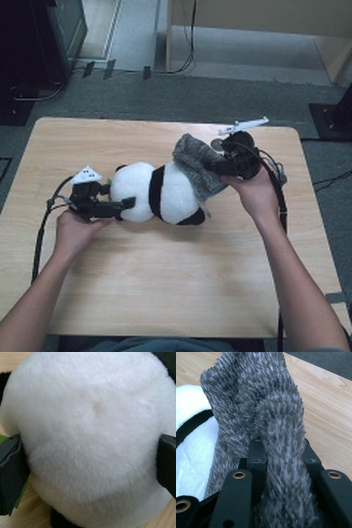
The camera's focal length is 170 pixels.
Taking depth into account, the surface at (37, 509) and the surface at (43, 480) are 5.2 cm apart.
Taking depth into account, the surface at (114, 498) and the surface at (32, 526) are 7.3 cm apart.
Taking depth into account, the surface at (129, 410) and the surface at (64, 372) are 4.0 cm apart.
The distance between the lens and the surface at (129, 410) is 9.0 cm.
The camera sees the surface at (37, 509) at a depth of 13.1 cm.
